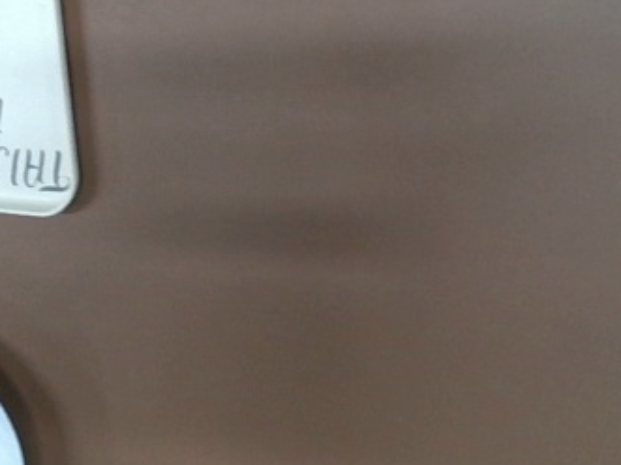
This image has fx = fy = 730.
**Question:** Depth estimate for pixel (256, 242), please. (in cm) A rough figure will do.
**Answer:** 49

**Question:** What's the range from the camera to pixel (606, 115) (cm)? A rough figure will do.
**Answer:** 40

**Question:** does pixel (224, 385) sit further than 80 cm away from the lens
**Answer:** No.

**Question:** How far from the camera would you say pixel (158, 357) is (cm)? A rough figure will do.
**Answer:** 55

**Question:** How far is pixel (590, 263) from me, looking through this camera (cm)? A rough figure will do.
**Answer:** 43

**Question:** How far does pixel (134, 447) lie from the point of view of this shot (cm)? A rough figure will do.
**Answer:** 58

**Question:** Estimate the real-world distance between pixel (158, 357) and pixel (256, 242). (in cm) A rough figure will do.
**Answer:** 13

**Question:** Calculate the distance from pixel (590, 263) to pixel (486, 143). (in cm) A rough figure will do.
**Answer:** 9

